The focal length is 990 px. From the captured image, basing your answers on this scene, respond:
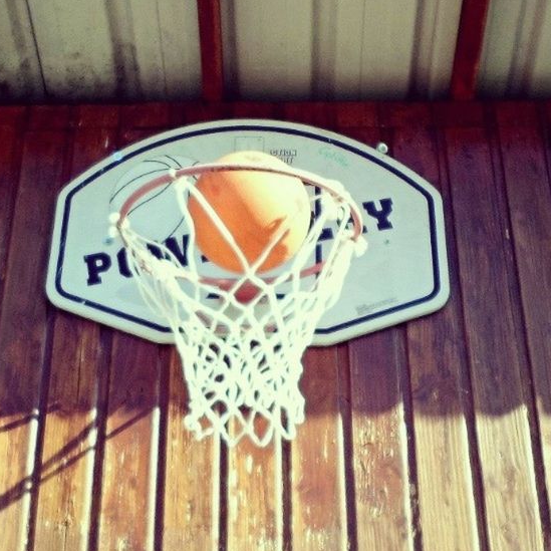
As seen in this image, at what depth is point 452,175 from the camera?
3756 mm

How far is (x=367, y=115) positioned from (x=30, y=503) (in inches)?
76.9

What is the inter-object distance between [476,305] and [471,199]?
458 millimetres

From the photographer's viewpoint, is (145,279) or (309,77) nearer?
(145,279)

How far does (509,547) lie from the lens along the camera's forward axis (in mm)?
3040

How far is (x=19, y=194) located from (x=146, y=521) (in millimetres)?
1373

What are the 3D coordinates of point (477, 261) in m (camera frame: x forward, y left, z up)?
(3.55, -0.73, 0.05)

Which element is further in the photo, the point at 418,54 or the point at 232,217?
the point at 418,54

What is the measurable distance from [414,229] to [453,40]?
32.5 inches

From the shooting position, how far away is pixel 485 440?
3214 millimetres

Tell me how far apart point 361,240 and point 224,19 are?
124cm

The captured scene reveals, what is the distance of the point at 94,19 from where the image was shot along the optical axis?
12.5ft

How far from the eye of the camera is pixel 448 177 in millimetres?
3752

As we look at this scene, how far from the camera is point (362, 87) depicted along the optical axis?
4.01 meters

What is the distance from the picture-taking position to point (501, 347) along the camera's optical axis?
338cm

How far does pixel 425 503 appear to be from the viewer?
3.11 m

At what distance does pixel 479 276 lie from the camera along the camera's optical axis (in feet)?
11.6

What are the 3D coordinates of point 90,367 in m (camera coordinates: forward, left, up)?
(3.35, 0.63, -0.31)

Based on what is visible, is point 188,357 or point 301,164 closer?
point 188,357

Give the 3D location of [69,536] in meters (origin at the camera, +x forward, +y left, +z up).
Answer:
(3.07, 0.64, -0.82)

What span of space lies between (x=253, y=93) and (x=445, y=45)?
0.78 metres
